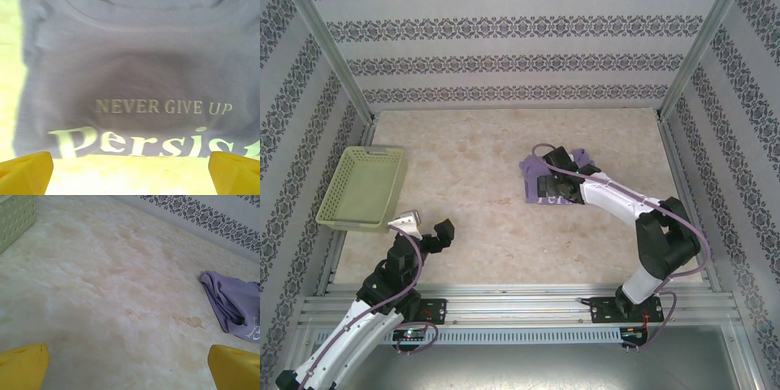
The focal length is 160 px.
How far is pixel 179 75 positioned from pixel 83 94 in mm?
108

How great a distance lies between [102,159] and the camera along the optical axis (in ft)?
0.574

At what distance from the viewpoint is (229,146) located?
0.170 m

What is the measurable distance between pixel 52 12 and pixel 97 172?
0.192 meters

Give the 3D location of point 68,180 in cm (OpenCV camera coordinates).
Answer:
(-6.8, 8.9, 17.3)

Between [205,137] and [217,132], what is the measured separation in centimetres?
1.4

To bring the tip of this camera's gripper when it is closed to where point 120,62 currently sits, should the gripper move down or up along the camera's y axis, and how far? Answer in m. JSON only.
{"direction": "up", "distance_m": 0.077}

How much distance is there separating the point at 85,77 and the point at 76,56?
0.028 m

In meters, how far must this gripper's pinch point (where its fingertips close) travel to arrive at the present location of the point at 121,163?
0.089

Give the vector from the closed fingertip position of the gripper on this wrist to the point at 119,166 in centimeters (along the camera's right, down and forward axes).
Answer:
(-1.2, 3.9, 8.1)

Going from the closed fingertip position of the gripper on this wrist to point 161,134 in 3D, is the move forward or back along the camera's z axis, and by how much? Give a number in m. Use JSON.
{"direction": "forward", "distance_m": 0.075}

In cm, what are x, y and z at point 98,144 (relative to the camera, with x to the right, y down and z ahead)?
(-3.3, 4.8, 17.0)

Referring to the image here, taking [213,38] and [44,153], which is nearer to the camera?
[44,153]

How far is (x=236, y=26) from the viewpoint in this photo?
0.185m

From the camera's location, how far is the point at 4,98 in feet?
0.593

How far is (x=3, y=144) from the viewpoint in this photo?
0.580ft

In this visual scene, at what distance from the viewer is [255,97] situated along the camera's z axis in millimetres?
175

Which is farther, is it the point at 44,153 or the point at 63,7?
the point at 63,7

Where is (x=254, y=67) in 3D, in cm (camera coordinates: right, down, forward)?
(14.1, -3.6, 17.9)

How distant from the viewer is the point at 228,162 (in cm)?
7.7

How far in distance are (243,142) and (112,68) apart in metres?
0.163

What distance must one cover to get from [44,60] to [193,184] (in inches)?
8.60

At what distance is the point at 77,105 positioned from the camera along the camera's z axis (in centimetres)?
17.6

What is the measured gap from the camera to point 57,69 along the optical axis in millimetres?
183

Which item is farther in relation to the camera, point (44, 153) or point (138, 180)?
point (138, 180)
